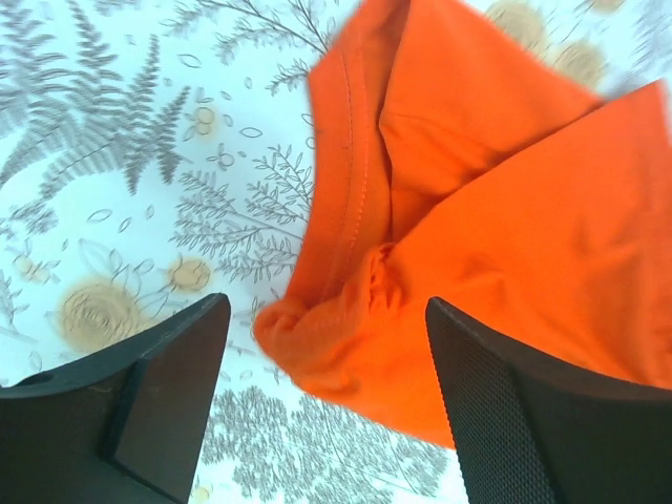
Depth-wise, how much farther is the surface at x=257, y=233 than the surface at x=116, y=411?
Around 0.147 m deeper.
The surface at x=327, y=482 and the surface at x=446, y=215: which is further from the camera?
The surface at x=327, y=482 sits farther back.
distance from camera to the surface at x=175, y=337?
About 0.102 m.
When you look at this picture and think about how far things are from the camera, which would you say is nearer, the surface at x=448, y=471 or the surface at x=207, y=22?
The surface at x=207, y=22.
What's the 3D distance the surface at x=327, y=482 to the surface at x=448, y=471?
I'd say 0.077 m.
